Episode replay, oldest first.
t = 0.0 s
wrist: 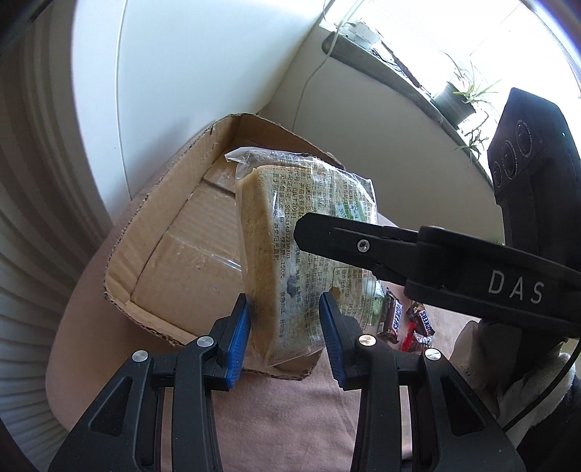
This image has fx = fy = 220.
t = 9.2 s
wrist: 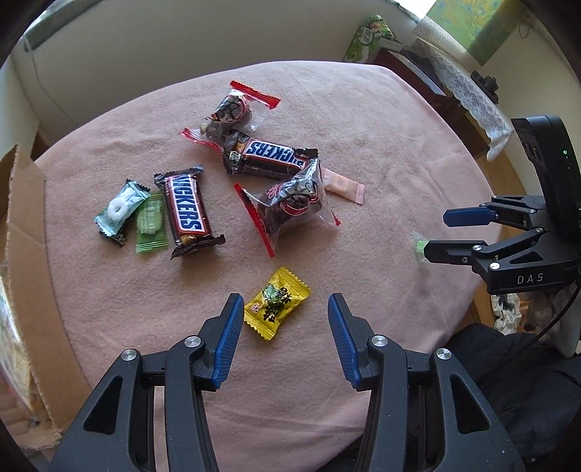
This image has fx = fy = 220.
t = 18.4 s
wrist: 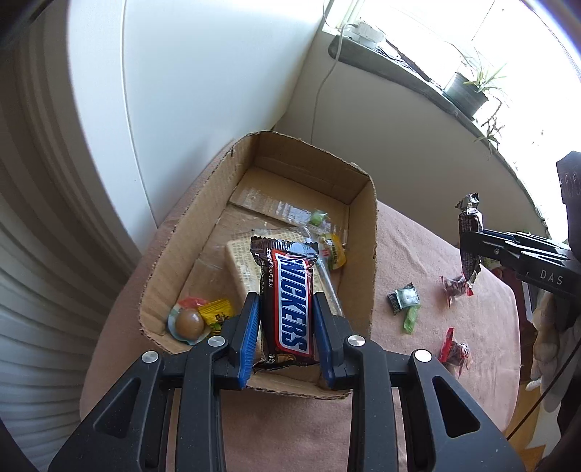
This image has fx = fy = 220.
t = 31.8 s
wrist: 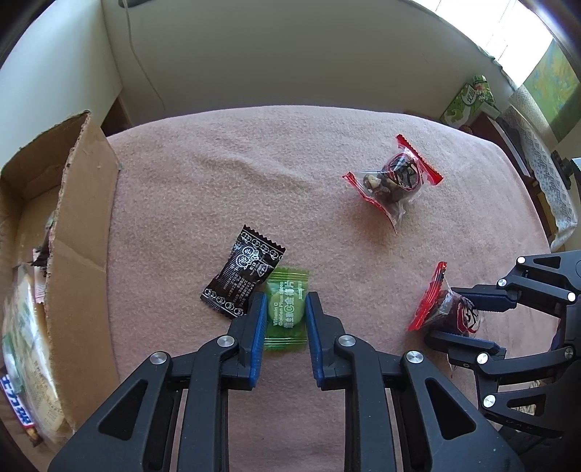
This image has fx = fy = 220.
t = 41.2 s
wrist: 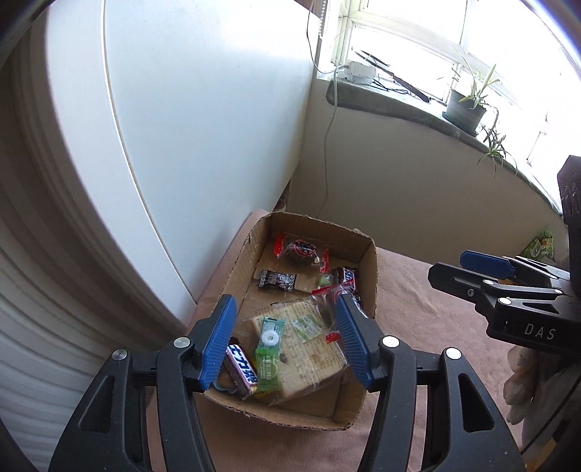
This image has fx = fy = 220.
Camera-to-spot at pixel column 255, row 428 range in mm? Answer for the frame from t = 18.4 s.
145 millimeters
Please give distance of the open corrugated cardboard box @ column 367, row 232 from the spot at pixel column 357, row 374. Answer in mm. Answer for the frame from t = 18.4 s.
189 millimeters
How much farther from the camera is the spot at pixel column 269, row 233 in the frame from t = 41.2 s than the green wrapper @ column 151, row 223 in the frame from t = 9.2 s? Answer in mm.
206 millimeters
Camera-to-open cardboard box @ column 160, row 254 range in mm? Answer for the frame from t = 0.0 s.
186 millimeters
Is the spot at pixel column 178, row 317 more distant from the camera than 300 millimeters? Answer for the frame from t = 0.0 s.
no
